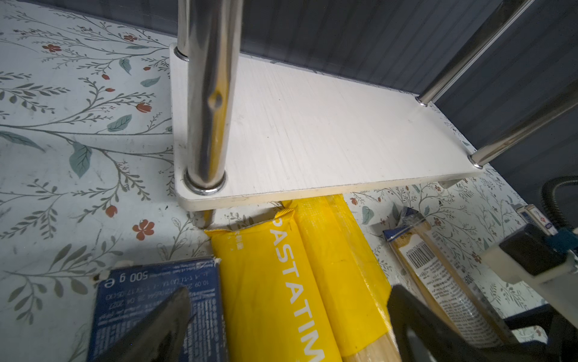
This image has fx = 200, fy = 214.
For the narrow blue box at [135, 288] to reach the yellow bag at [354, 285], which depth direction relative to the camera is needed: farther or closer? farther
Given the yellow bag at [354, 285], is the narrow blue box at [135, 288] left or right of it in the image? left
